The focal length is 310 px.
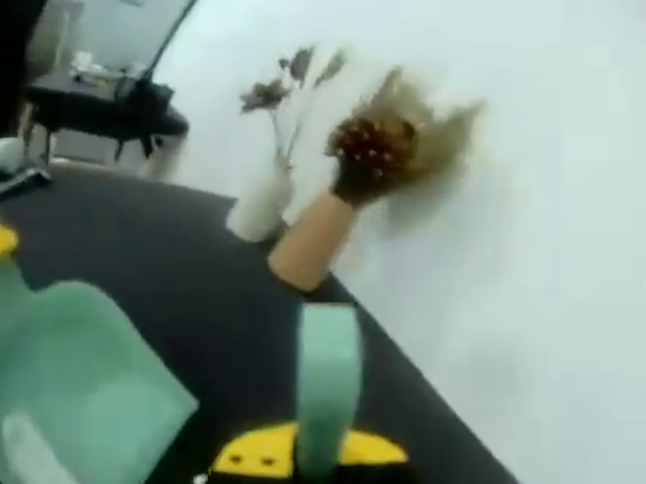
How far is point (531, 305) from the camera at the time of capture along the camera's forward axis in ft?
1.125

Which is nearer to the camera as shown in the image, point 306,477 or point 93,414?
point 306,477

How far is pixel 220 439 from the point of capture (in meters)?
0.175

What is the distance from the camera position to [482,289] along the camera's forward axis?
0.393 m

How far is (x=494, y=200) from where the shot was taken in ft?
1.305

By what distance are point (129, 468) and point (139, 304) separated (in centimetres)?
15.9

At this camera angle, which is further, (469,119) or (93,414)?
(469,119)

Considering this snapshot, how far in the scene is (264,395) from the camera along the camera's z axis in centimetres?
23.6

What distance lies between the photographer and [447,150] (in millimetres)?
378

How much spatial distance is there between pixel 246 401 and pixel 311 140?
0.559 metres

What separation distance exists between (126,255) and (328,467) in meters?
0.304

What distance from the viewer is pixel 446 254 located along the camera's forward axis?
1.433 feet

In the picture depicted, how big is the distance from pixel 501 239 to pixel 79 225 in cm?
53.9

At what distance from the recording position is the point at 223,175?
85.5 cm

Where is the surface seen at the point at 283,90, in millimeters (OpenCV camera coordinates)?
(-53, -213, 390)

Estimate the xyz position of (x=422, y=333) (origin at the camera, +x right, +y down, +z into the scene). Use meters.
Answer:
(0.154, 0.138, 0.440)

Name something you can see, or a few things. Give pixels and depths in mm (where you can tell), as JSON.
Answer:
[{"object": "white wall", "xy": [569, 294], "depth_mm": 309}, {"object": "broom handle", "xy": [328, 360], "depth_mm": 53}, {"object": "pale scrap", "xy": [34, 458]}]
